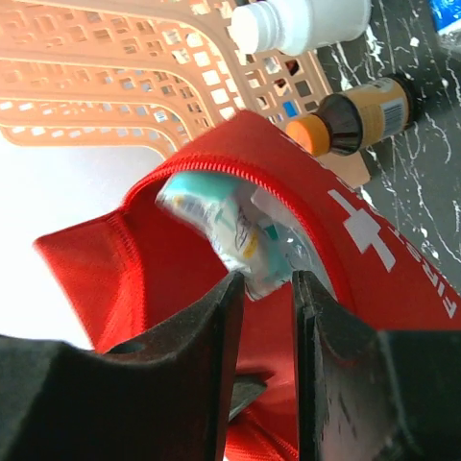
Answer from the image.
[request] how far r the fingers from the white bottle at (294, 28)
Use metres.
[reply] 0.184 metres.
